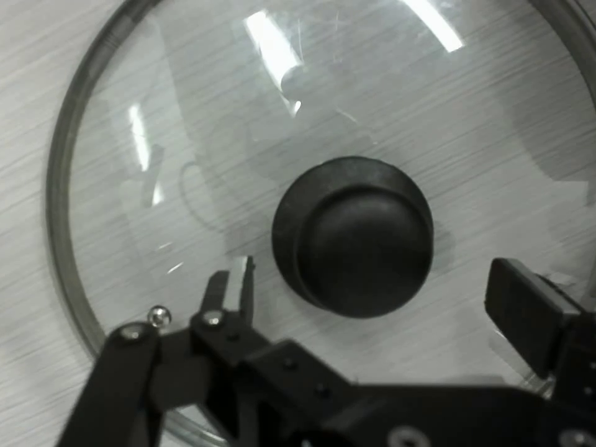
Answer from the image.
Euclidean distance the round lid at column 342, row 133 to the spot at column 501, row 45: 7.8 centimeters.
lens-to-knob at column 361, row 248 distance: 16.2 centimeters.
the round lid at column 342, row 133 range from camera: 20.7 centimeters.
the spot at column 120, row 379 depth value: 9.3 centimeters.
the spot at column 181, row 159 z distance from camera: 20.8 centimeters.
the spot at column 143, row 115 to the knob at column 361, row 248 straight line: 11.7 centimeters.
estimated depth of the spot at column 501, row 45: 20.2 centimeters.
